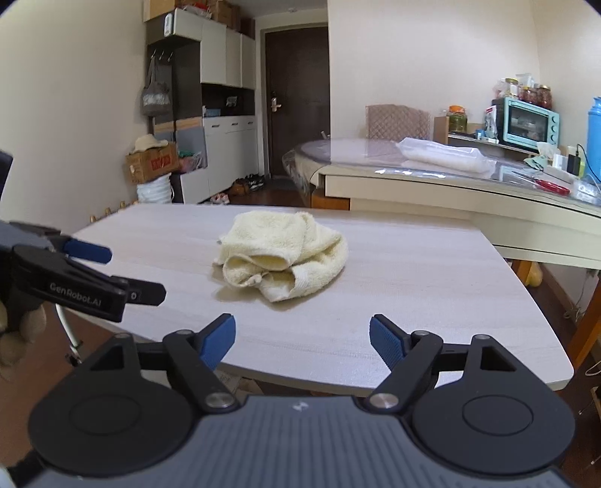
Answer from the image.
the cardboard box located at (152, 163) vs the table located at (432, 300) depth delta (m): 1.60
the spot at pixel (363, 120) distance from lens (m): 1.75
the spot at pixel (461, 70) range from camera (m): 1.37
